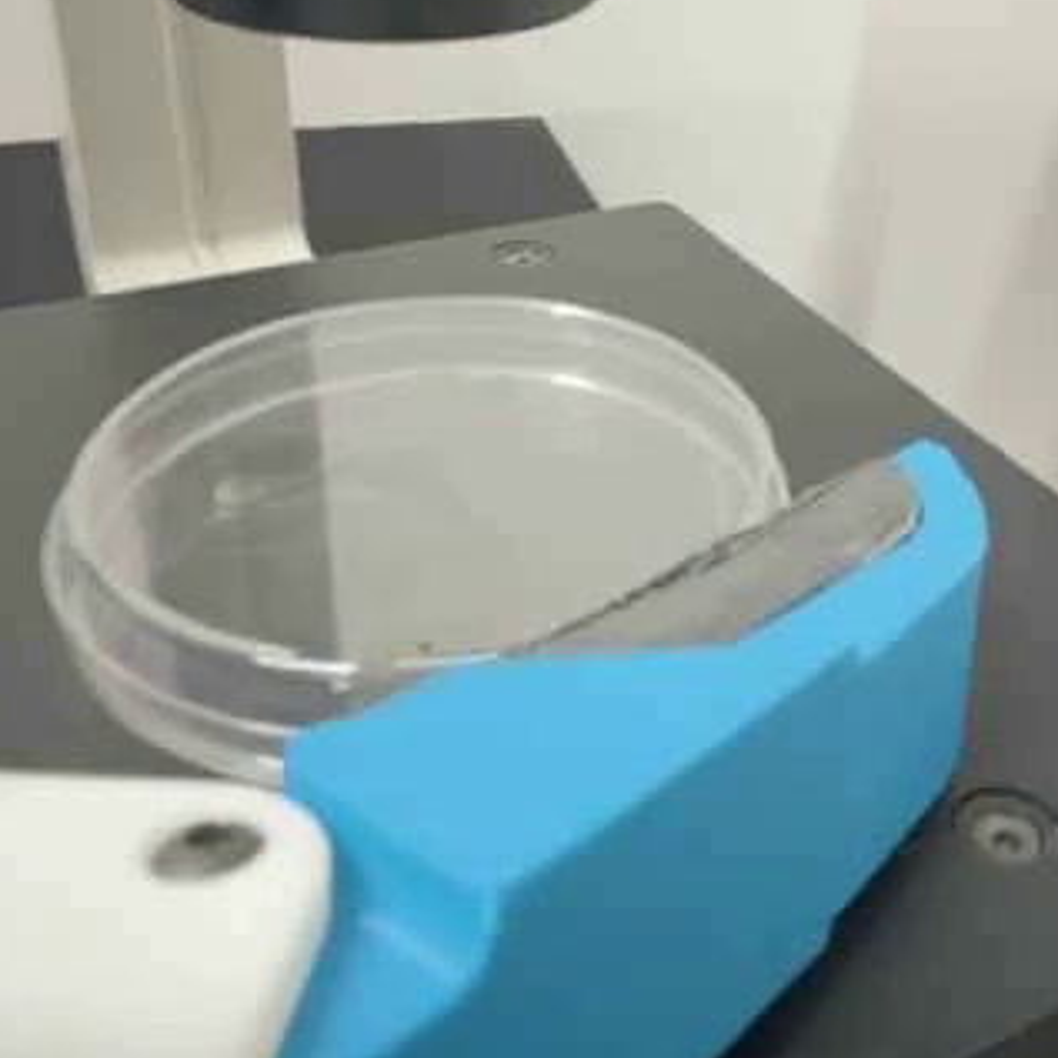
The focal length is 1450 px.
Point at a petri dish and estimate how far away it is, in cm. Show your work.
Position in the image: (408, 472)
Endpoints: (70, 652), (671, 339)
Apparent size = sqrt((671 - 70)^2 + (652 - 339)^2) = 678 px
True size: about 8.4 cm
Distance = focal length * true size / apparent size = 1450 * 8.4 / 678 = 18.0 cm
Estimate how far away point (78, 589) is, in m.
0.167
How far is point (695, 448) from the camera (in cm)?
19.7
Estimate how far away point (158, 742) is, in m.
0.159
